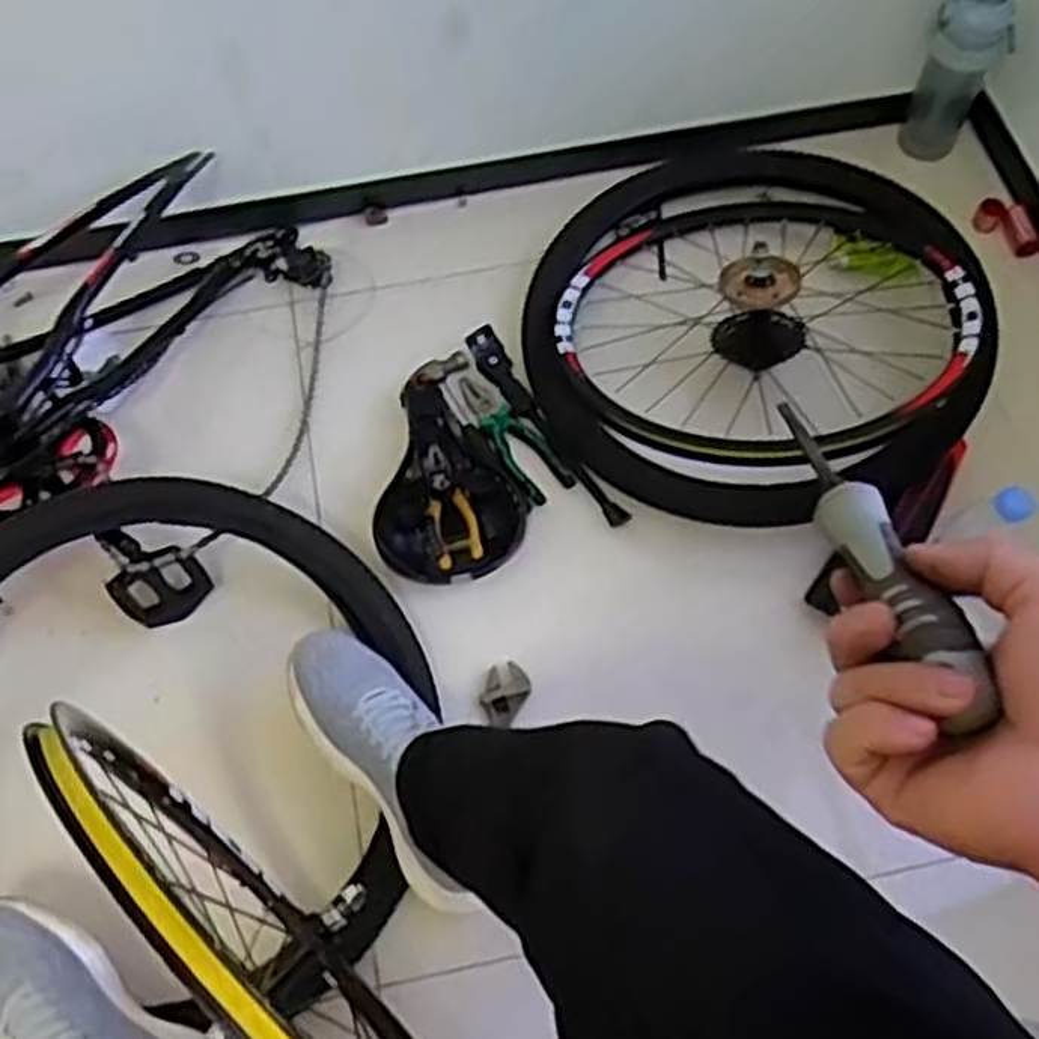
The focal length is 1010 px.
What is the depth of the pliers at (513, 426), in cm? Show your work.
Edge pixels: (458, 378), (545, 500)
Actual size across the line of sight ≈ 17.0 cm
Apparent size = √((545 - 458)² + (500 - 378)²) = 150 px
Depth = focal length × actual size / apparent size = 1010 × 17.0 / 150 = 114.5 cm
